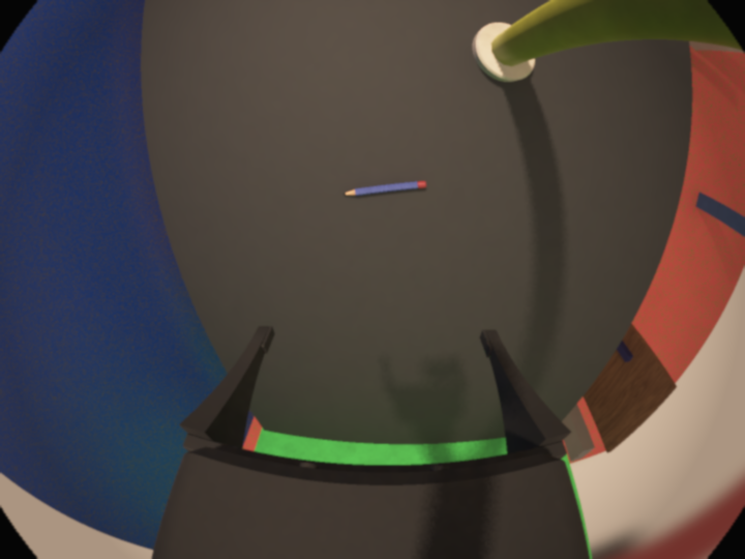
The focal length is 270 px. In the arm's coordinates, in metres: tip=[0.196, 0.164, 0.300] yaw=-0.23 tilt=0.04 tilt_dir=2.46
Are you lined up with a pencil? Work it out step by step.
Pencil: pixel (387, 188)
Spot straight below the gripper: (386, 190)
Gap right in the image ≈ 0.001 m
Gap up in the image ≈ 0.003 m
Image right, in the arm's axes = (cos(yaw), sin(yaw)) = (cos(-0.23), sin(-0.23)) = (0.974, -0.228)
Image up, in the arm's axes = (-sin(yaw), cos(yaw)) = (0.228, 0.974)
Move = gap right · image right + gap up · image up = 0.001 · (0.974, -0.228) + 0.003 · (0.228, 0.974) = (0.002, 0.003) m
Goal = tip + move = (0.196, 0.164) + (0.002, 0.003) = (0.198, 0.167) m
Length of the move = √(0.002² + 0.003²) = 0.004 m
Lined up (within 0.02 m)? 0.004 < 0.02, so yes
